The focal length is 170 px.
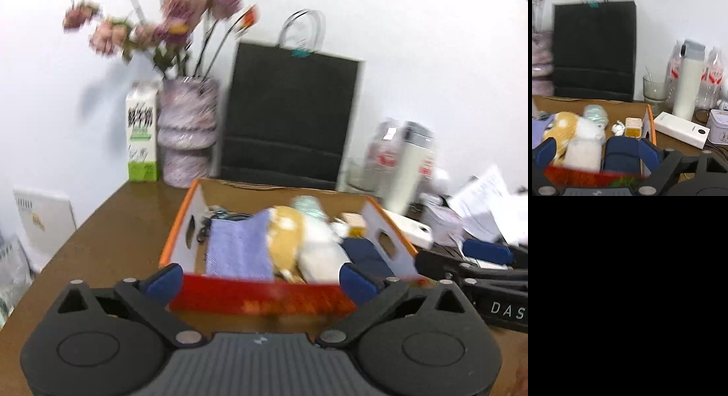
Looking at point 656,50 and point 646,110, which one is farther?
point 656,50

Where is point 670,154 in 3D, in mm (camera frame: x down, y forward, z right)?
(32, 94, 24)

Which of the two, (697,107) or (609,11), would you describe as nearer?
(609,11)

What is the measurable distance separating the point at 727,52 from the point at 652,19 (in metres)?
0.29

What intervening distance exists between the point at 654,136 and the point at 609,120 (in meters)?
0.16

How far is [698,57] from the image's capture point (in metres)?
0.40

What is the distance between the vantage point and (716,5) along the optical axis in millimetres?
459

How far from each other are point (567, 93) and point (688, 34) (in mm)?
446

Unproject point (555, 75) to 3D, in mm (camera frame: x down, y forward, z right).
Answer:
(-72, 503, -234)

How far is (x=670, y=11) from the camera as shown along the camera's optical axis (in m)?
0.49

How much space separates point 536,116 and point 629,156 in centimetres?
29.6

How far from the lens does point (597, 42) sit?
1.493 feet

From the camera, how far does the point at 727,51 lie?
0.52 m

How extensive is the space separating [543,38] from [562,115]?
0.29m

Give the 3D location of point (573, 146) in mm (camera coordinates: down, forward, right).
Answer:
(93, 306, -108)

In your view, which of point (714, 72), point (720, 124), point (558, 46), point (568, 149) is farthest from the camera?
point (714, 72)

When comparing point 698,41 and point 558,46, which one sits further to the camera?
point 698,41

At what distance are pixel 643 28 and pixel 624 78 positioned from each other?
0.19m

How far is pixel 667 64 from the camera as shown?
56.7 cm

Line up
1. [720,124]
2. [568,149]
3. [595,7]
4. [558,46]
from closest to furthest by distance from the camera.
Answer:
[568,149] < [720,124] < [595,7] < [558,46]

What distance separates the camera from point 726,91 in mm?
516

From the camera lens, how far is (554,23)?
0.44 metres

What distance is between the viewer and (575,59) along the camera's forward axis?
18.94 inches
